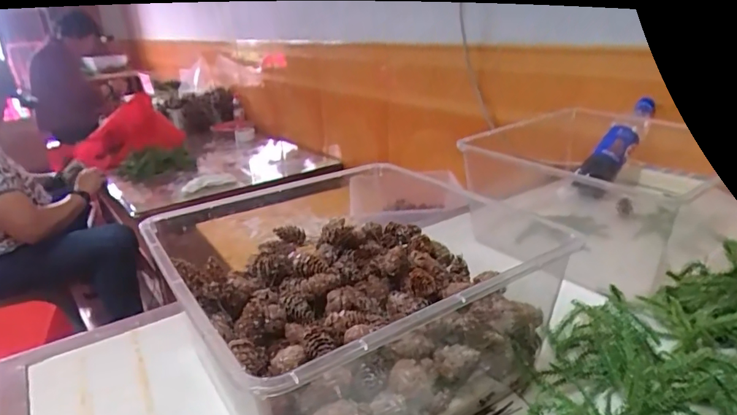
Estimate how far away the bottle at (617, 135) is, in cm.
86.8
